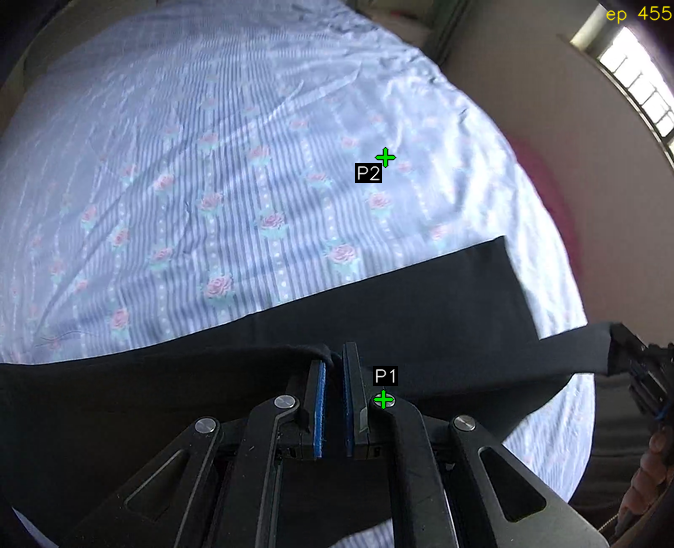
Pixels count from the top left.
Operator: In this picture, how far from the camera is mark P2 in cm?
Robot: 26.0
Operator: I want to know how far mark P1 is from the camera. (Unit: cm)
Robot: 8.0
